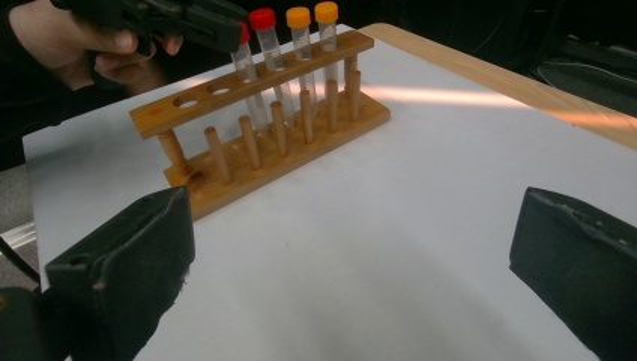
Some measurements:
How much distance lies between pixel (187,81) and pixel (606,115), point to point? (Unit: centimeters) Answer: 54.6
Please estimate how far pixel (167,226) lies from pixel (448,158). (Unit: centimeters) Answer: 30.3
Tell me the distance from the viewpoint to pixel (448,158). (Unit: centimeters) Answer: 32.6
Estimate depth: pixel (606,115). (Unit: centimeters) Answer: 39.1
